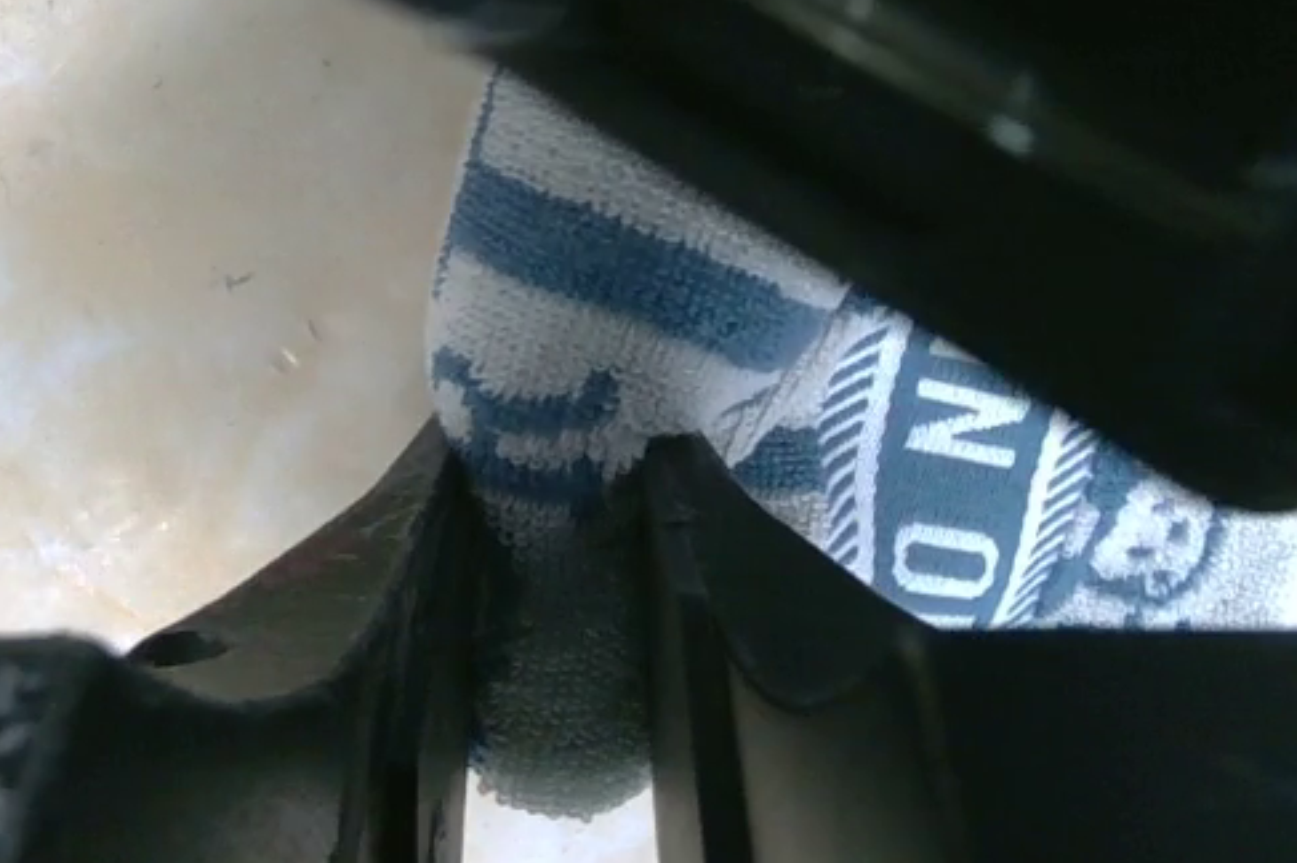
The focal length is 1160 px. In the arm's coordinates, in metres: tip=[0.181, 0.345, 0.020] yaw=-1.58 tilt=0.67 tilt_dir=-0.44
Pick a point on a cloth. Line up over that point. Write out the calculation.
Cloth: pixel (635, 323)
Going straight down, the gripper lands at: (551, 399)
Gap right in the picture ≈ -0.001 m
Gap up in the picture ≈ 0.022 m
Picture right, in the arm's axes = (cos(yaw), sin(yaw)) = (cos(-1.58), sin(-1.58)) = (-0.009, -1.000)
Picture up, in the arm's axes = (-sin(yaw), cos(yaw)) = (1.000, -0.009)
Move = gap right × picture right + gap up × picture up = -0.001 × (-0.009, -1.000) + 0.022 × (1.000, -0.009) = (0.022, 0.001) m
New position = tip + move = (0.181, 0.345) + (0.022, 0.001) = (0.203, 0.346) m
Length of the move = √(0.022² + 0.001²) = 0.022 m
Lined up before moving (within 0.02 m)? 0.022 ≥ 0.02, so no
